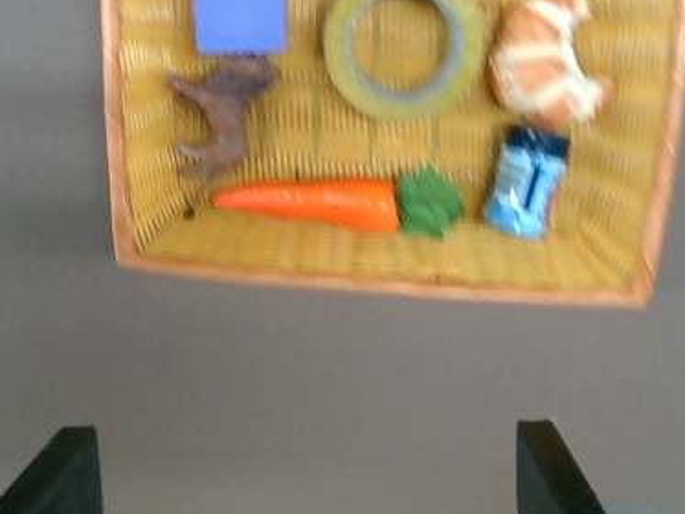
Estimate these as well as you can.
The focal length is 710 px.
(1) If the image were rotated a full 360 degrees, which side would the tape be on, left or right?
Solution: right
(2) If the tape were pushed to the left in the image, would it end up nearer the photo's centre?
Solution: yes
